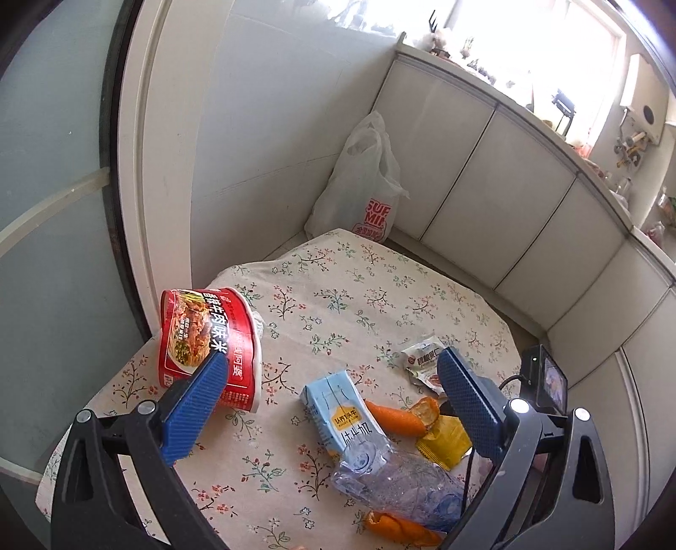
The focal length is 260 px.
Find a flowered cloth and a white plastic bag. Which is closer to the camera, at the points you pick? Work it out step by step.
Flowered cloth: pixel (341, 302), depth ≈ 37.8 cm
White plastic bag: pixel (360, 197), depth ≈ 79.3 cm
Comparison: 37.8 < 79.3
Answer: flowered cloth
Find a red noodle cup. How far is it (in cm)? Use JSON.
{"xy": [200, 321], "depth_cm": 18.9}
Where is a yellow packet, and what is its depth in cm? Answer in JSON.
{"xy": [447, 441], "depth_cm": 24.4}
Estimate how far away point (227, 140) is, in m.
0.351
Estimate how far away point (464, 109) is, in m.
0.670
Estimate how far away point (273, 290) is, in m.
0.350
